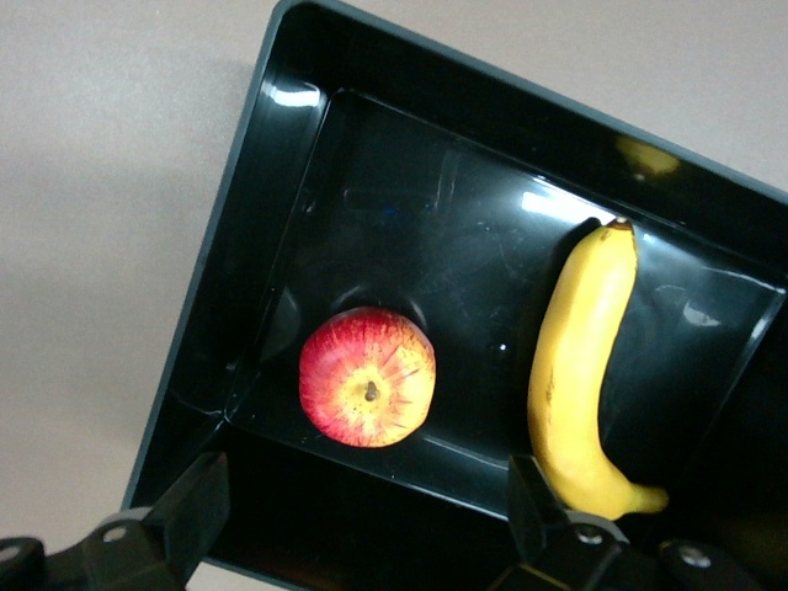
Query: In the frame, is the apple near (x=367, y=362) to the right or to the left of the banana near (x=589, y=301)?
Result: left
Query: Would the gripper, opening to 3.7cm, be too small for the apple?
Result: Yep.
